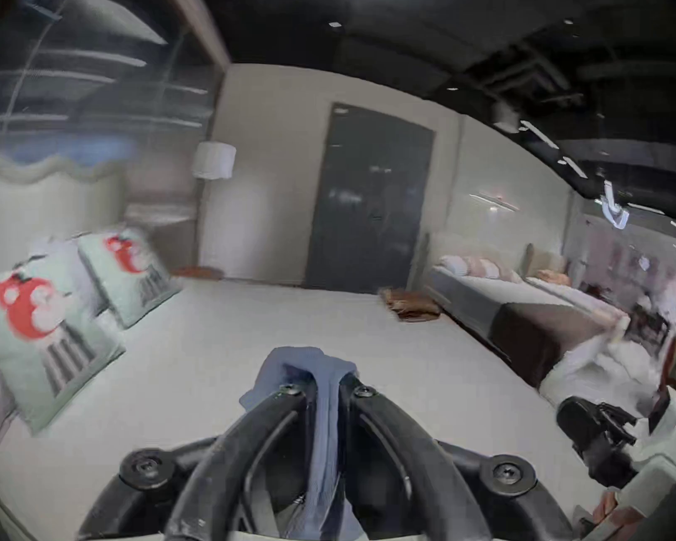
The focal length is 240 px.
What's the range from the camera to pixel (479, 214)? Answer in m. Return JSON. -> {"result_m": 3.17}
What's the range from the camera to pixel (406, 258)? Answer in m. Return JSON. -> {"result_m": 3.17}
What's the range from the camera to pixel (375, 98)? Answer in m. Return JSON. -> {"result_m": 2.50}
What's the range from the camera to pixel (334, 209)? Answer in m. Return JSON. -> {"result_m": 2.82}
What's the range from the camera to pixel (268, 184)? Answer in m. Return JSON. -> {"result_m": 2.58}
